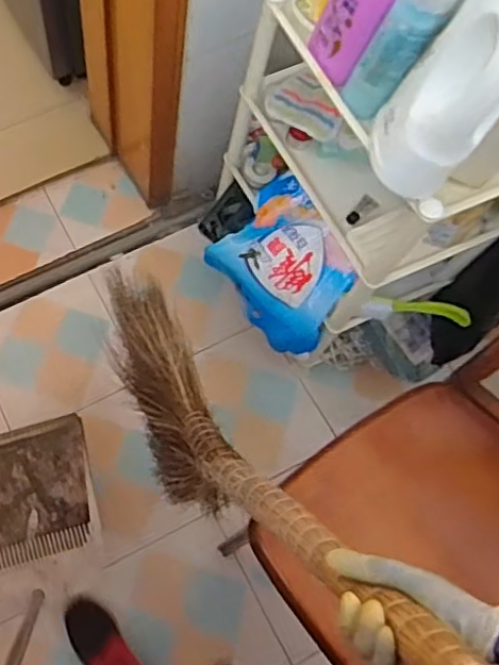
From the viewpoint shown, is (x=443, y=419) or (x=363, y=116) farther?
(x=443, y=419)

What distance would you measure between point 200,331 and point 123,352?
1.248 ft

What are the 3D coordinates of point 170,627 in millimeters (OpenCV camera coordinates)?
(-157, 545, 1231)

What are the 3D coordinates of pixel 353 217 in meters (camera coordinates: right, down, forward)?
(0.152, -0.183, 1.050)

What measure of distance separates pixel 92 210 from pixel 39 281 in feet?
0.685

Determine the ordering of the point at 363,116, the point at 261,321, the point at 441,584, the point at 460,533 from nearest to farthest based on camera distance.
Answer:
the point at 441,584, the point at 363,116, the point at 460,533, the point at 261,321

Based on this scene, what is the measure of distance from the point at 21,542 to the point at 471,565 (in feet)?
2.295

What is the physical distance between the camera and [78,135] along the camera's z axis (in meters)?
1.504

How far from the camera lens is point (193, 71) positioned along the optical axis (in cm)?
120.2

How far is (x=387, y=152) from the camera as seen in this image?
0.795 metres

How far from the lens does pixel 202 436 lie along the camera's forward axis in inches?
33.12

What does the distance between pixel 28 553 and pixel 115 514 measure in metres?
0.196

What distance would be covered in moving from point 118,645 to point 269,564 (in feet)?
1.400

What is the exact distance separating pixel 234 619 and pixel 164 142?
0.912 m

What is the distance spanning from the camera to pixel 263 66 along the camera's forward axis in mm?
1041

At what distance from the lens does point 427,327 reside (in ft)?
4.267

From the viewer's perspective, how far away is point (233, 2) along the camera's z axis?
1.087m

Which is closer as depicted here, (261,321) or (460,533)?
(460,533)

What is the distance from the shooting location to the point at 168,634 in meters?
1.226

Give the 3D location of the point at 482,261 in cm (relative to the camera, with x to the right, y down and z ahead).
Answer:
(36.8, -12.2, 115.3)

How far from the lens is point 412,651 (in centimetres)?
46.9

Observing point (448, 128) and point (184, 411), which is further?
point (184, 411)

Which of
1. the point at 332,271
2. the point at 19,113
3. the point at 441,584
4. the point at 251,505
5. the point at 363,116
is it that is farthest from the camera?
the point at 19,113
